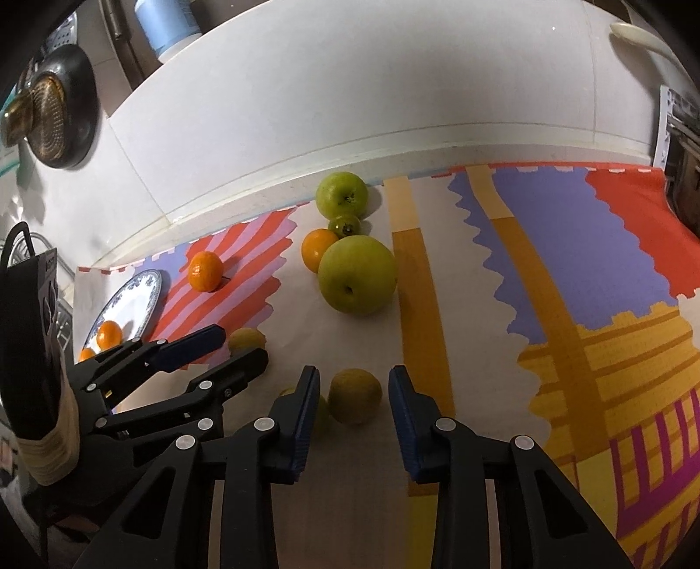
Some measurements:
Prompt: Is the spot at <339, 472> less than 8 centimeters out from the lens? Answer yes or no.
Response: no

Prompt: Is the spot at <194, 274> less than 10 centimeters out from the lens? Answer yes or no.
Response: no

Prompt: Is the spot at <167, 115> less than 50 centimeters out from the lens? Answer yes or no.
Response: yes

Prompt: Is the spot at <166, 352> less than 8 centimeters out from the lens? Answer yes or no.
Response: no

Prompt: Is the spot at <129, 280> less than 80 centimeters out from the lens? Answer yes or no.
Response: yes

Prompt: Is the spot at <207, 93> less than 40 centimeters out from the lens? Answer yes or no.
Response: yes

